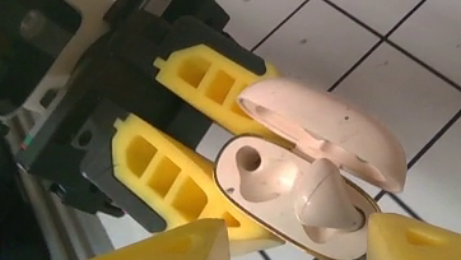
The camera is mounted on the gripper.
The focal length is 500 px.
1. Tell me the distance between the camera and the charging case. In inches, please. Roughly is fine. Leave out the unit.
6
2. Measure the charging case located at (261, 171) to the earbud located at (324, 204), straight line. In inches, please. Roughly is fine. Leave out the unit.
1
